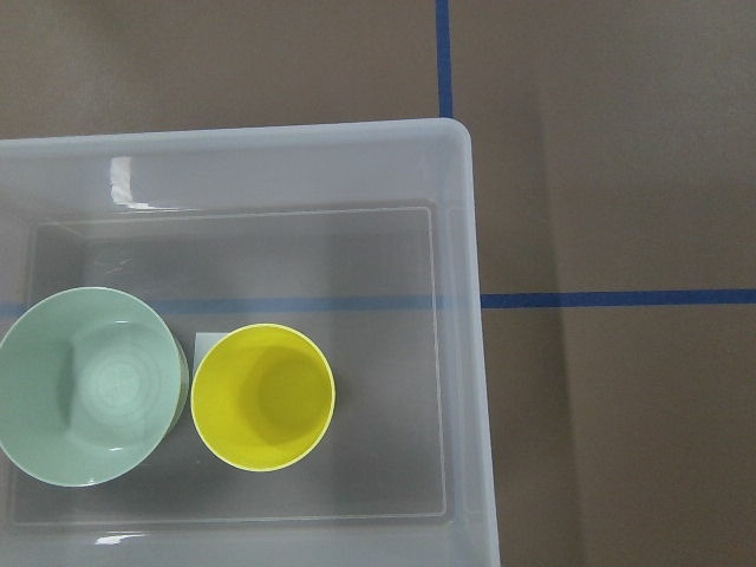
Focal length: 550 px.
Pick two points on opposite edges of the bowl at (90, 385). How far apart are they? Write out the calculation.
True size ≈ 12.0 cm
Opposite edges: (94, 287), (94, 484)
Size in pixels = 484 − 287 = 197 px
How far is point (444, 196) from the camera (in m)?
0.368
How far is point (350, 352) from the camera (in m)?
0.377
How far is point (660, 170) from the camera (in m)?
0.392
